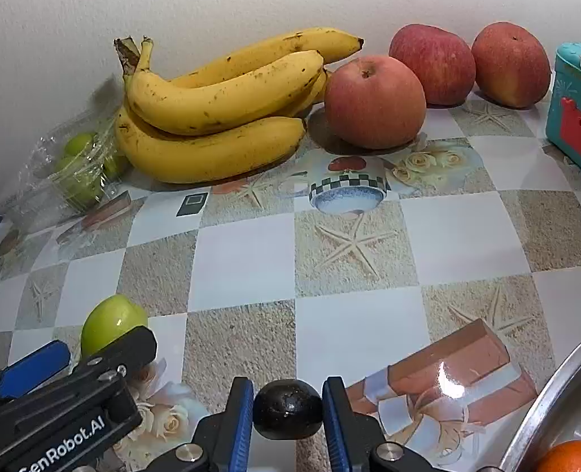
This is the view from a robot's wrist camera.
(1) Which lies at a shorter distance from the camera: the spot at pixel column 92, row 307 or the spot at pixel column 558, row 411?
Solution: the spot at pixel column 558, row 411
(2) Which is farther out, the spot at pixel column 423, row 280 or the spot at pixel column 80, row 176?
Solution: the spot at pixel column 80, row 176
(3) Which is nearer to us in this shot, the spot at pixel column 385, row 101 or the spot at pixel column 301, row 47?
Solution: the spot at pixel column 385, row 101
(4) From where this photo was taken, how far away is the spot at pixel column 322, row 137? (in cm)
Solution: roughly 27.5 cm
